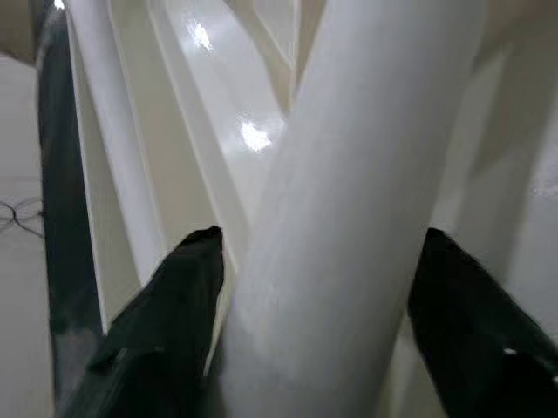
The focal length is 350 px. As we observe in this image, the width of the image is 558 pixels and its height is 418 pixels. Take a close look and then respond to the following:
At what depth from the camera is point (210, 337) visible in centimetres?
7.7

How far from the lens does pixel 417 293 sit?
80 mm

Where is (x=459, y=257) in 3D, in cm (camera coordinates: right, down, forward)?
(3.9, 1.1, 7.6)

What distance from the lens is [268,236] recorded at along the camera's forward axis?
0.075 metres

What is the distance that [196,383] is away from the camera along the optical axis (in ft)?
0.220

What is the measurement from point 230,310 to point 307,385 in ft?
0.071

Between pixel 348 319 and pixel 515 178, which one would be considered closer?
pixel 348 319

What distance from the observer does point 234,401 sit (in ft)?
0.207

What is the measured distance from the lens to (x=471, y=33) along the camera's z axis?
0.270ft

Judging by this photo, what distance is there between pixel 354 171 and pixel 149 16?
0.803ft

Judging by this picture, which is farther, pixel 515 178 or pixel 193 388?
pixel 515 178

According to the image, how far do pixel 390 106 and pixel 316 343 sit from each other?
0.050m

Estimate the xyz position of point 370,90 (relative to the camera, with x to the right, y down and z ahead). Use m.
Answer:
(0.020, -0.025, 0.075)

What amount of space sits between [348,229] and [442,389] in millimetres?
37

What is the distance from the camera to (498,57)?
0.109 meters

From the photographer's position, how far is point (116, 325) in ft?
0.205

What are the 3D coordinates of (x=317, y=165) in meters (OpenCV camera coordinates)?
(0.008, -0.009, 0.073)

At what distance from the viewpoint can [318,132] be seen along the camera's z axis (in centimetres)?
7.6

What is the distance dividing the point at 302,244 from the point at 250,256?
0.048ft
